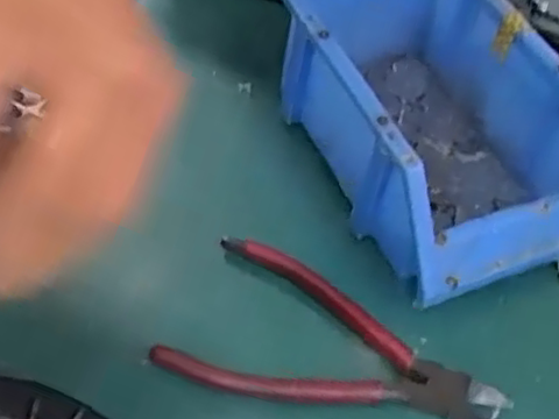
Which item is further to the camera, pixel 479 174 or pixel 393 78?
pixel 393 78

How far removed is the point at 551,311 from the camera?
386 millimetres

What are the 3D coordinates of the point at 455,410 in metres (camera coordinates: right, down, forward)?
(0.079, 0.090, 0.346)

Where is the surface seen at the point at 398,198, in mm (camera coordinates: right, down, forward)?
(55, -5, 356)

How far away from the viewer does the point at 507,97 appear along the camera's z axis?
1.397 ft

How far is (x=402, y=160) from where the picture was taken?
34.0 centimetres

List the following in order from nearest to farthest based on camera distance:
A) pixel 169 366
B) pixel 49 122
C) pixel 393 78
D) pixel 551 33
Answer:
pixel 49 122 → pixel 169 366 → pixel 551 33 → pixel 393 78

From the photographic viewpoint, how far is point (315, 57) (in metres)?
0.39

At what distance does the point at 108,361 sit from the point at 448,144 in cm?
22.9

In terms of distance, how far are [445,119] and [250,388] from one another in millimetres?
209

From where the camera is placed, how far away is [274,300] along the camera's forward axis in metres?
0.38

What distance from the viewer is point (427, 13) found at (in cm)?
45.7

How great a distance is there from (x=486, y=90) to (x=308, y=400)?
0.696ft

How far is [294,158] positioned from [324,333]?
11.1cm

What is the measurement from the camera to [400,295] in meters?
0.38

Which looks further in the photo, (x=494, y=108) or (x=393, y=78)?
(x=393, y=78)

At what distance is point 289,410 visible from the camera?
336 millimetres

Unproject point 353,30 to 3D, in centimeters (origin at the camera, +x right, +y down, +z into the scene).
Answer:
(4.4, -10.6, 45.5)

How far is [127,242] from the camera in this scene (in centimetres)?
37.9

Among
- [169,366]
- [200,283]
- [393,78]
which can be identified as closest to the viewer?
[169,366]

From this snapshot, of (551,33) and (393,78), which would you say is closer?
(551,33)

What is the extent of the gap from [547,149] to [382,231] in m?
0.10

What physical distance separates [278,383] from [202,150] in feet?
0.46
